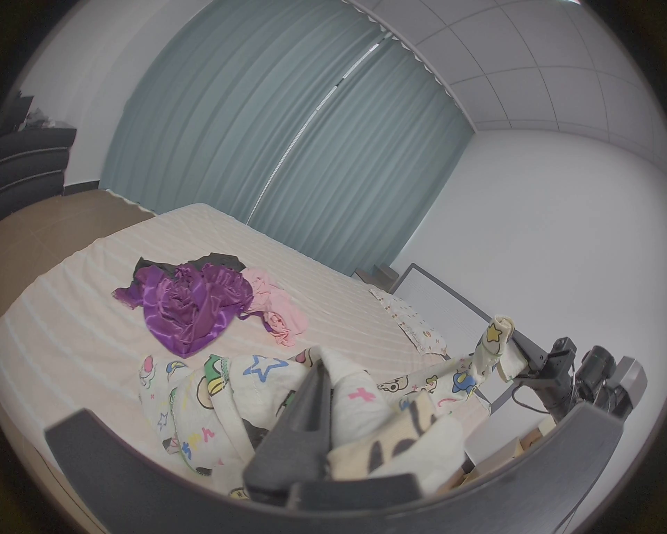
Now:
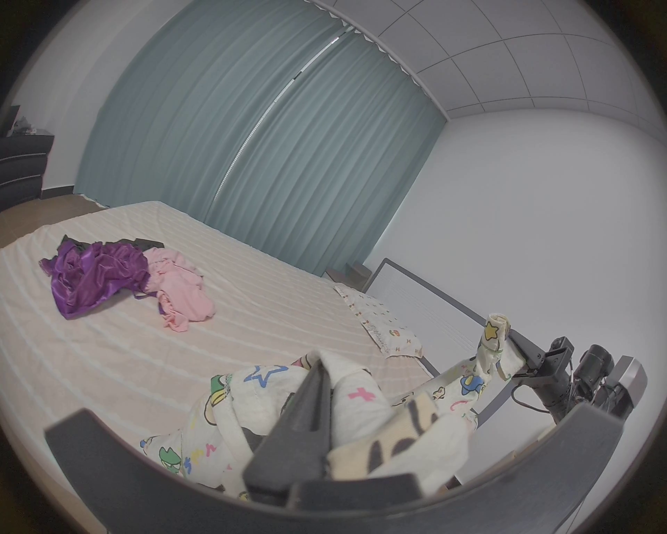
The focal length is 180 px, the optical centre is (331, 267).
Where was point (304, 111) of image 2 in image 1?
[345, 119]
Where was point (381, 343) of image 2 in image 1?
[418, 342]
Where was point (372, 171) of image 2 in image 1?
[404, 180]
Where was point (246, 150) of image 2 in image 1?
[289, 155]
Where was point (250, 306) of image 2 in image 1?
[323, 314]
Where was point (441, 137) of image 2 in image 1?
[467, 148]
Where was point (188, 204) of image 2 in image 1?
[231, 207]
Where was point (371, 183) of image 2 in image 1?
[403, 192]
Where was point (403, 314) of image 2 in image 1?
[429, 316]
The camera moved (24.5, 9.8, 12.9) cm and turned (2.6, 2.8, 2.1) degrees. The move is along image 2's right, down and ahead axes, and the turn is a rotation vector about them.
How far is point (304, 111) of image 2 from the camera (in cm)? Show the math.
In image 1: (345, 119)
Lens distortion: too large to triangulate
Depth by eye ≈ 123.5 cm
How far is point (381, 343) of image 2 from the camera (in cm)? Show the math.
In image 1: (418, 342)
Lens distortion: too large to triangulate
Depth by eye ≈ 89.4 cm
